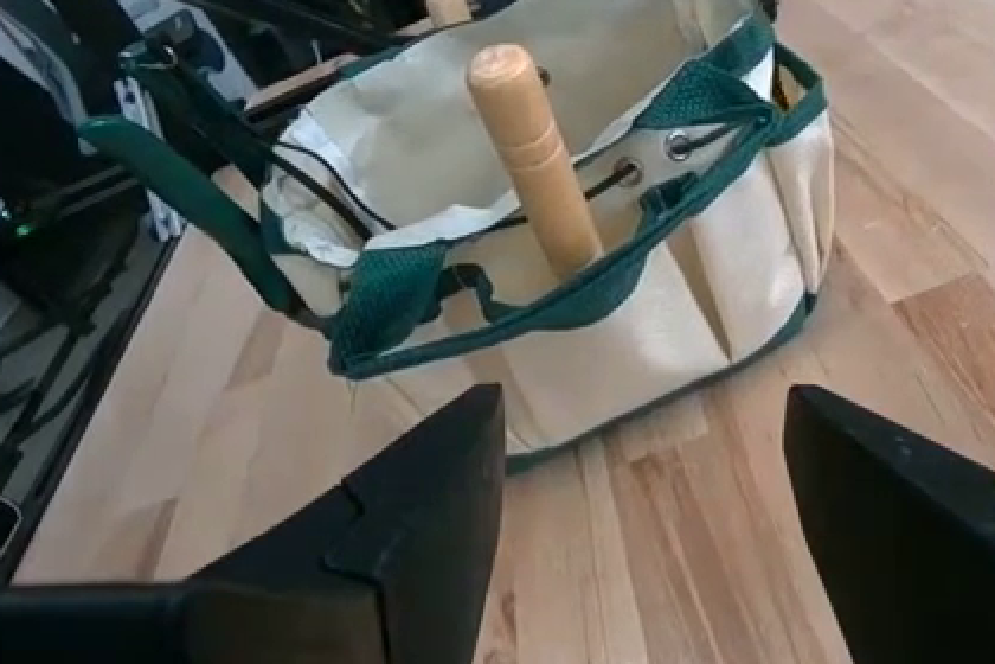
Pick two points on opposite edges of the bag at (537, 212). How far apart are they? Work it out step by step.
Actual size: about 20.5 cm
Edges: (272, 303), (823, 115)
Apparent size = sqrt((823 - 272)^2 + (303 - 115)^2) = 582 px
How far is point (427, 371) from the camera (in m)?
0.266
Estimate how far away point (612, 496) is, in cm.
29.9
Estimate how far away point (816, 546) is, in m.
0.095
